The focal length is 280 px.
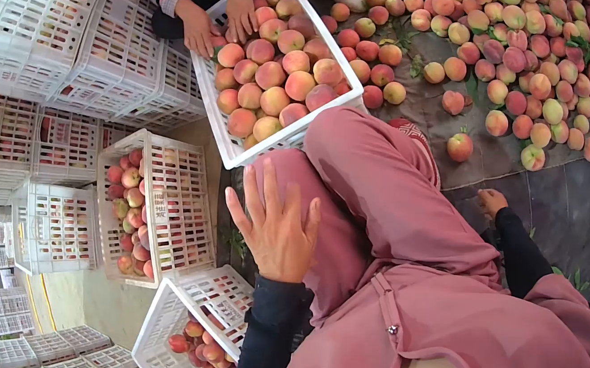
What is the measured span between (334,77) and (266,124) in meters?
0.191

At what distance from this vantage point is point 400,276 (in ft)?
1.130

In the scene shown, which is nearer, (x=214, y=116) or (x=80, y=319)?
(x=214, y=116)

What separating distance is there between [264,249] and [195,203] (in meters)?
0.686

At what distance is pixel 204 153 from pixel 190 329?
2.240ft

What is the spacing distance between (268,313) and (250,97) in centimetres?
48.8

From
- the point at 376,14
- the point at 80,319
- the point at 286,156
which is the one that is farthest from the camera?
the point at 80,319

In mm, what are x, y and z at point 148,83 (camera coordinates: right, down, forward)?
(-459, -317, 733)

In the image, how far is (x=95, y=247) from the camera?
2.758 ft

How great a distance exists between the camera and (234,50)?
67.2 cm

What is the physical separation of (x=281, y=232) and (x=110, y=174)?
86.8 centimetres

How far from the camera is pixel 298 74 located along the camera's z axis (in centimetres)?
58.9

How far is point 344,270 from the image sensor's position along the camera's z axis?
41.9cm

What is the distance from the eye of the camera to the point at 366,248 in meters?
0.448

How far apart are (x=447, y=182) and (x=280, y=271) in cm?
56.9

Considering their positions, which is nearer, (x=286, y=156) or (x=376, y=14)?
(x=286, y=156)

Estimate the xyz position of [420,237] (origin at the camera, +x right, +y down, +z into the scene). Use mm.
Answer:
(178, 76, 354)

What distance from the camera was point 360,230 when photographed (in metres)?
0.438

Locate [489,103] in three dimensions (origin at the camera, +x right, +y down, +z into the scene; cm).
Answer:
(57.6, -23.3, 63.1)

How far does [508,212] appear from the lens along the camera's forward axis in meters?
0.430

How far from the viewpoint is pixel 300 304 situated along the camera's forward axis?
1.208 ft

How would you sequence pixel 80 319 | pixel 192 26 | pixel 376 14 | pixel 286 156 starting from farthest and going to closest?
pixel 80 319 → pixel 376 14 → pixel 192 26 → pixel 286 156
